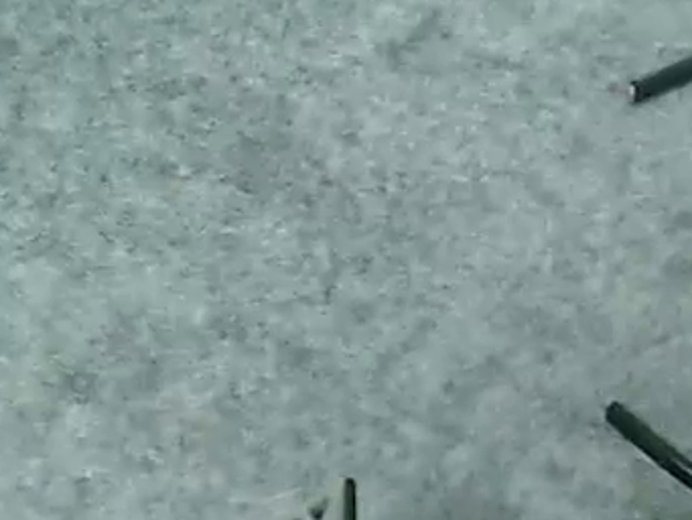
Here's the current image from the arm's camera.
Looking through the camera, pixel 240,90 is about 20 centimetres away.
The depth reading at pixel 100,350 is 18 centimetres.
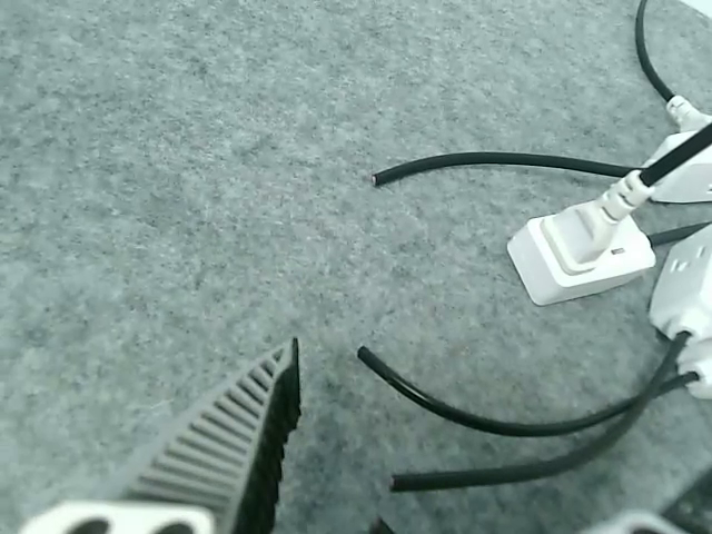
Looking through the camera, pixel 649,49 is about 30 centimetres away.
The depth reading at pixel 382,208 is 20 centimetres.
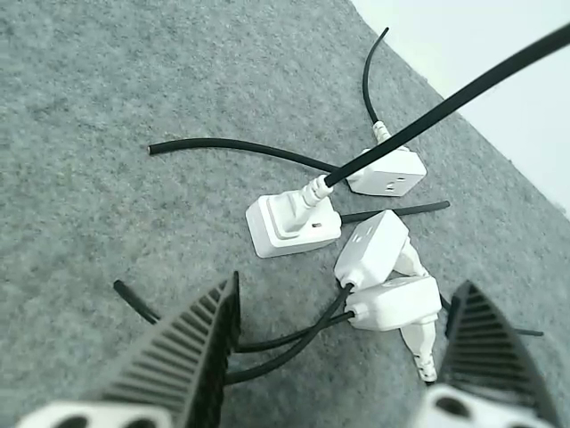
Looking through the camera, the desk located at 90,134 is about 20 centimetres away.
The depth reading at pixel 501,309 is 30 centimetres.
